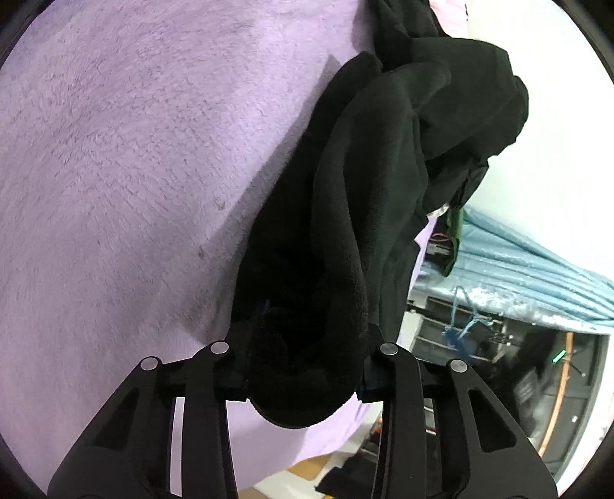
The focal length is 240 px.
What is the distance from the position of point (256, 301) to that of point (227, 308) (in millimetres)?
18

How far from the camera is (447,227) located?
1.012m

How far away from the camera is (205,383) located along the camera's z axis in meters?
0.062

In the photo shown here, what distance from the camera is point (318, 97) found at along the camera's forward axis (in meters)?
0.154

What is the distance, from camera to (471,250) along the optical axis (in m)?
1.220

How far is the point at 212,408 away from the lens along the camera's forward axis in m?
0.053

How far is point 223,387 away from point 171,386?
21 millimetres

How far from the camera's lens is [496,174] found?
3.123 feet

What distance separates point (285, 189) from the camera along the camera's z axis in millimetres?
146

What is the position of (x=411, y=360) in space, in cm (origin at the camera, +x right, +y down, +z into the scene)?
(3.8, 3.8, 7.2)

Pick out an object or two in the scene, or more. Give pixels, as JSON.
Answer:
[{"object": "purple plush blanket", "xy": [115, 173]}, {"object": "large black fleece garment", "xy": [384, 184]}, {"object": "blue-grey curtain", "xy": [530, 269]}]

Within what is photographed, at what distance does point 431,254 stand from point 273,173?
4.208ft

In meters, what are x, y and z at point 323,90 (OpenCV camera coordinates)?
(0.016, -0.128, 0.156)

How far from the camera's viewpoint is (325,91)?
0.513 feet

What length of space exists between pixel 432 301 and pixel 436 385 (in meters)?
1.376
